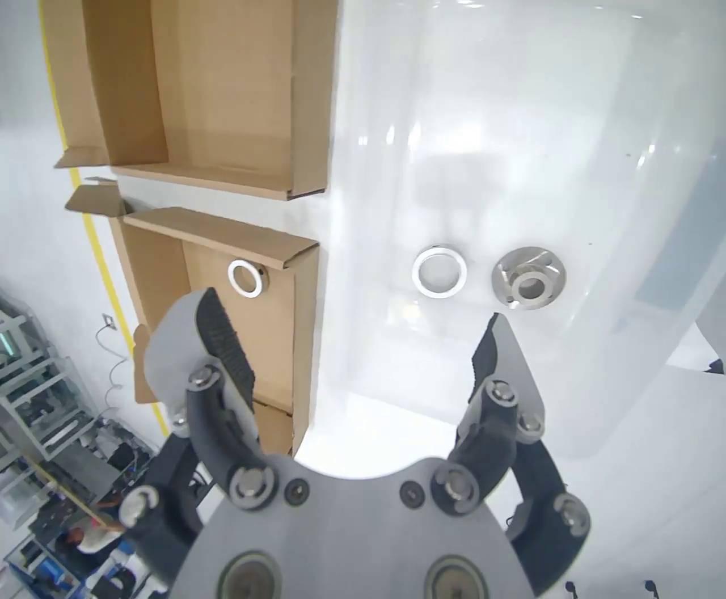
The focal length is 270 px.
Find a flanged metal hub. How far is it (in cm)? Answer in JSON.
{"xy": [530, 280], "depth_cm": 21.5}
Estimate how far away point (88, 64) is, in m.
0.212
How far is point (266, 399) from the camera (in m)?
0.448
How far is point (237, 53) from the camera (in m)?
0.230
